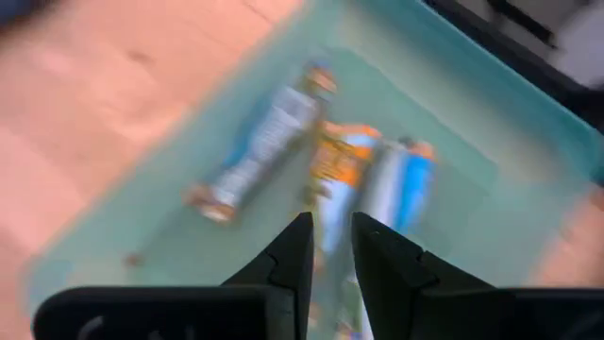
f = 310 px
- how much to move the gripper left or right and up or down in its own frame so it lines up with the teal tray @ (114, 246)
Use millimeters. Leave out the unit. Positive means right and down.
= -137, 62
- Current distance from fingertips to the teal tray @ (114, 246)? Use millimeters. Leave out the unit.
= 168
